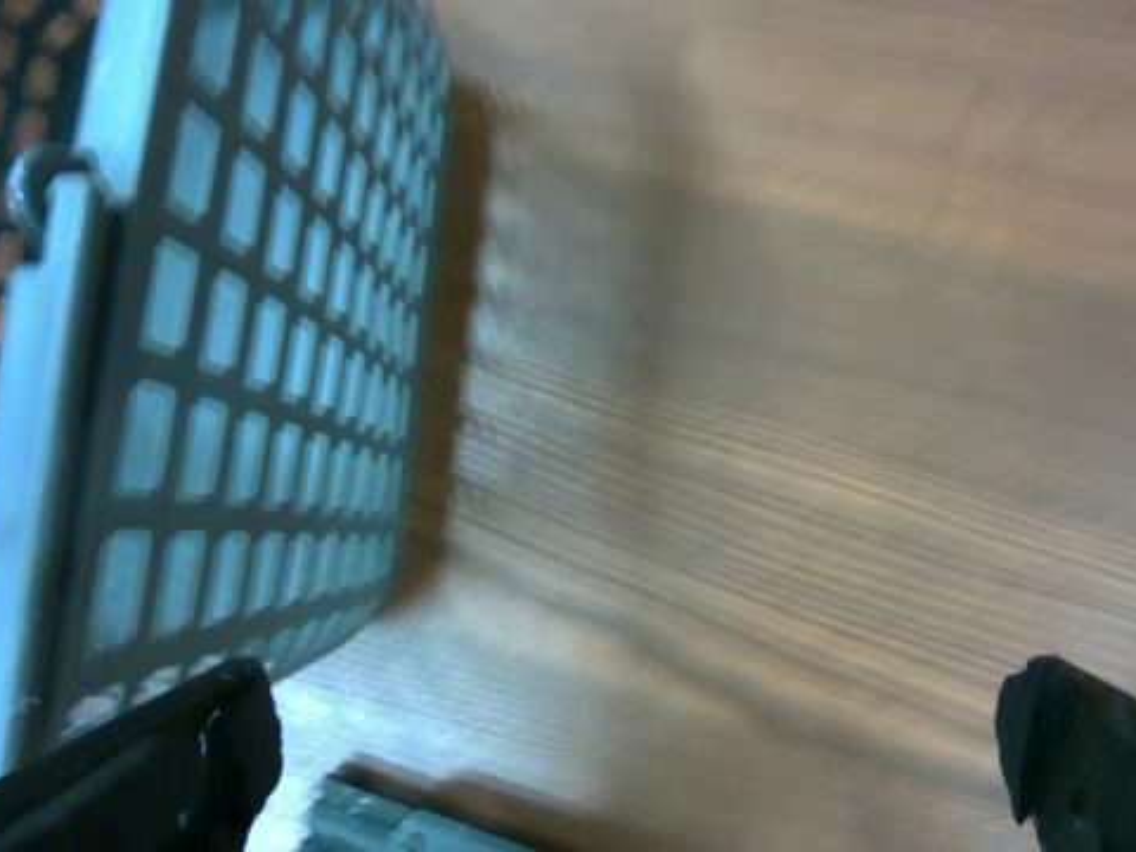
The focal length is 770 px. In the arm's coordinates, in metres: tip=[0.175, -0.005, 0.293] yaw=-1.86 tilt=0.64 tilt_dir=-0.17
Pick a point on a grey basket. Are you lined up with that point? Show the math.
Grey basket: at (188, 519)
Spot straight below the gripper: (698, 601)
Error right in the image: about -0.134 m
Error up in the image: about 0.028 m
Image right, in the arm's axes = (cos(yaw), sin(yaw)) = (cos(-1.86), sin(-1.86)) = (-0.285, -0.958)
Image up, in the arm's axes = (-sin(yaw), cos(yaw)) = (0.958, -0.285)
Move = error right * image right + error up * image up = -0.134 * (-0.285, -0.958) + 0.028 * (0.958, -0.285) = (0.065, 0.120) m
New position = tip + move = (0.175, -0.005) + (0.065, 0.120) = (0.240, 0.115) m
Length of the move = sqrt(0.065^2 + 0.120^2) = 0.136 m
Lined up (within 0.02 m)? 0.136 >= 0.02, so no
